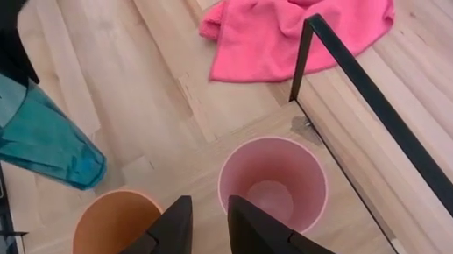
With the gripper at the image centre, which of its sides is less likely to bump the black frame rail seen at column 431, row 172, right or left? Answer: left
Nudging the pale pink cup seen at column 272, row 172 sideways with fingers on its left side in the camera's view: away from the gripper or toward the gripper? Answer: away from the gripper
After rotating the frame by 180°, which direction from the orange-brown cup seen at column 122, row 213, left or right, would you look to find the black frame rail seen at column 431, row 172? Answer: left
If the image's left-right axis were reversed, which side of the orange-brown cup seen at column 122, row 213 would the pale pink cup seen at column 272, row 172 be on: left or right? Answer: left
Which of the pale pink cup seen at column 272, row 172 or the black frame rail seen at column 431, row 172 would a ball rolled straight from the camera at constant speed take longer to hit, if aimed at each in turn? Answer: the pale pink cup
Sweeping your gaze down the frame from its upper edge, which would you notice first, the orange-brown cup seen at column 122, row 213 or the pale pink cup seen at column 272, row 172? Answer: the pale pink cup
